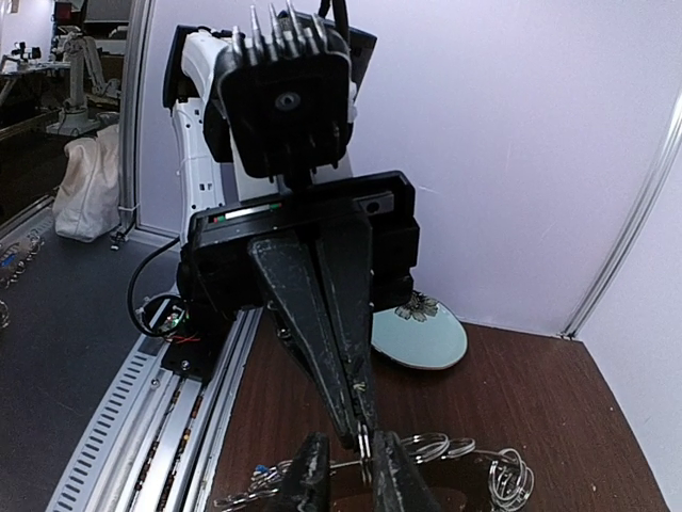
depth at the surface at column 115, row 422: 322 mm
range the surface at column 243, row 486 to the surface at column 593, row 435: 551 mm
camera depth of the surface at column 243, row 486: 315 mm
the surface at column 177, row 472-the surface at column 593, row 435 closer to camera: the surface at column 177, row 472
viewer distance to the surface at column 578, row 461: 414 mm
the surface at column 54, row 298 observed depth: 433 mm
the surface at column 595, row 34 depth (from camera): 443 mm
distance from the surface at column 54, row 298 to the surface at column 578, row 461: 848 mm
